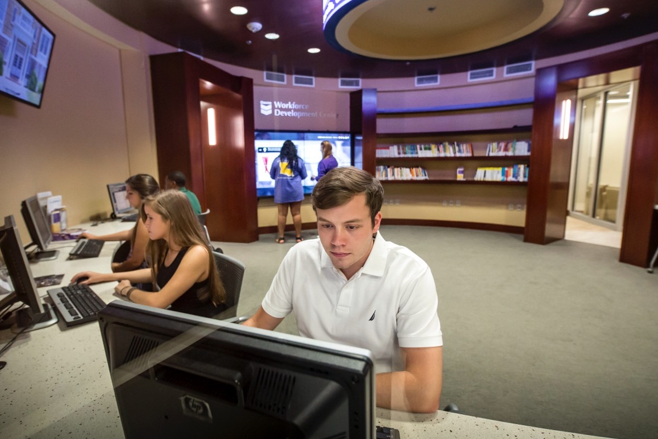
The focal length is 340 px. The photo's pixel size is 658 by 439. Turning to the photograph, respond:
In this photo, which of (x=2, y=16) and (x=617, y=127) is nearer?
(x=2, y=16)

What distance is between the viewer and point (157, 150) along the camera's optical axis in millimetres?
4275

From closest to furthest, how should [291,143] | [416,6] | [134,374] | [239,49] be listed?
[134,374]
[416,6]
[239,49]
[291,143]

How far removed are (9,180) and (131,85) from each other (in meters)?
2.34

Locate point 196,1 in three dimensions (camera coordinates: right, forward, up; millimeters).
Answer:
(-1243, 3106, 2032)

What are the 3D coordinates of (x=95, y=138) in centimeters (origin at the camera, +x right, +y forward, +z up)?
(-232, 328, 81)

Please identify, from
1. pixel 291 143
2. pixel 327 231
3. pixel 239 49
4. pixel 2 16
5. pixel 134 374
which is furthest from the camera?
pixel 291 143

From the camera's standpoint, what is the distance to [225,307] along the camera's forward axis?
1.72 metres

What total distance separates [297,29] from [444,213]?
4368 mm

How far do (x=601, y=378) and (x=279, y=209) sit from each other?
13.9 ft

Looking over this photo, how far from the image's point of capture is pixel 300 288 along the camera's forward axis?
1.18m

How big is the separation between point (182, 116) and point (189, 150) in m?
0.41

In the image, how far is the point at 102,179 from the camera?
3.45 m

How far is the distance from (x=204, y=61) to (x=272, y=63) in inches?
54.3

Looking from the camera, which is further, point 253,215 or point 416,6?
point 253,215

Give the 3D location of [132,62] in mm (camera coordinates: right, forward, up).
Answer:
(-2259, 3797, 1797)

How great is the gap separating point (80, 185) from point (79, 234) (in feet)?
2.49

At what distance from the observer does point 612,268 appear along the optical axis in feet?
13.7

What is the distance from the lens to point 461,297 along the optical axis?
130 inches

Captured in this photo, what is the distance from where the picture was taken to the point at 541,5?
3.46 m

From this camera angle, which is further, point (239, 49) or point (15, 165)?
point (239, 49)

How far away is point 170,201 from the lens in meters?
1.58

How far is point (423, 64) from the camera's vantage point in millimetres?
5645
